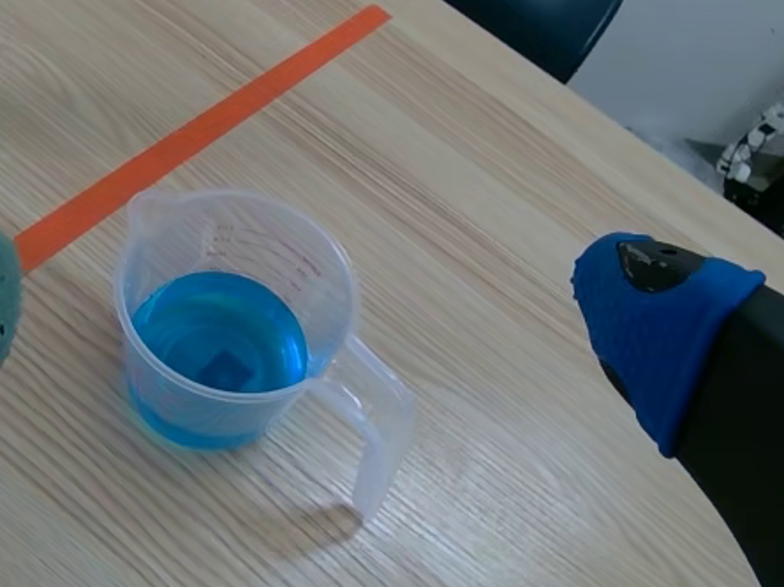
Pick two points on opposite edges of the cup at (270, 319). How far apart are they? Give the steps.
Real size ≈ 10.2 cm
Opposite edges: (218, 448), (311, 219)
Apparent size = √((311 - 218)² + (448 - 219)²) = 247 px
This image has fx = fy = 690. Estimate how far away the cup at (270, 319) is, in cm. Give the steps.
Distance from the camera = focal length · real size / apparent size = 690 · 10.2 / 247 = 28.5 cm
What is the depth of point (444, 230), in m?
0.43
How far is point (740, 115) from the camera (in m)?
1.62
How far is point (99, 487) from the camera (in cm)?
28.5
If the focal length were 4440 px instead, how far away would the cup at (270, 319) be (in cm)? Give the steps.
Distance from the camera = focal length · real size / apparent size = 4440 · 10.2 / 247 = 183.4 cm
